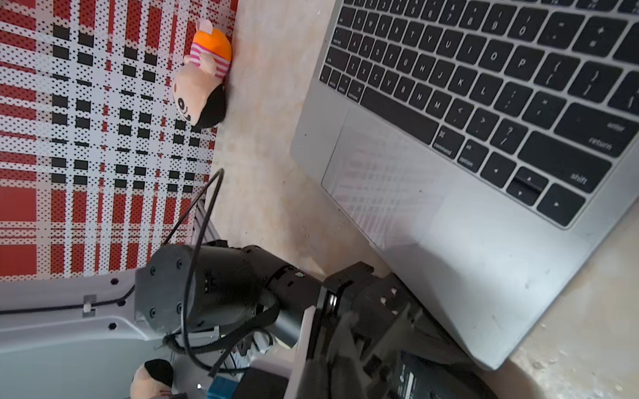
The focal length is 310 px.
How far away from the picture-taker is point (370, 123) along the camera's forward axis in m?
0.28

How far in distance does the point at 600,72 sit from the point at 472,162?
71 millimetres

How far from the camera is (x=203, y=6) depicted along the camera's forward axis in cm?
63.5

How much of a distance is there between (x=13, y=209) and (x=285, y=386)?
0.70 m

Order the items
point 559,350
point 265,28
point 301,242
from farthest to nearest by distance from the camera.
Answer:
1. point 265,28
2. point 301,242
3. point 559,350

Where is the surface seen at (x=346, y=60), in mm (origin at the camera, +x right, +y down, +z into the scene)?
(27, -130, 312)

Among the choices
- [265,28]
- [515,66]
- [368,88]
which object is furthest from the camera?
[265,28]

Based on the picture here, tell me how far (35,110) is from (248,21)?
0.41m

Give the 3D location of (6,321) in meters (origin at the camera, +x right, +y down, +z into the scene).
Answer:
(-0.221, 0.081, 0.218)

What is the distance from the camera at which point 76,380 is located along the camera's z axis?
0.86 m

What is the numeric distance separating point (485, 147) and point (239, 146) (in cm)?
45.1

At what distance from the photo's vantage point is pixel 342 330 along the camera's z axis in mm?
102

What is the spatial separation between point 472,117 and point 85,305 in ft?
1.03

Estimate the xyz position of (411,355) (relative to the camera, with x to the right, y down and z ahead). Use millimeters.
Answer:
(62, 98, 201)

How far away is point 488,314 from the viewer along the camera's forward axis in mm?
181

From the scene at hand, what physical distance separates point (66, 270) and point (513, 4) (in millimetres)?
855

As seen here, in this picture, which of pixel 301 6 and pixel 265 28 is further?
pixel 265 28

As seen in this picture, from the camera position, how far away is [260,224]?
1.526 feet

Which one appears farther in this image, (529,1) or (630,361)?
(529,1)

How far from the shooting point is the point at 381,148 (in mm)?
265

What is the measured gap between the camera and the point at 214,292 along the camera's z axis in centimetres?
20.9

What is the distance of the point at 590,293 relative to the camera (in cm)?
15.0

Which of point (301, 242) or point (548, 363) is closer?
point (548, 363)
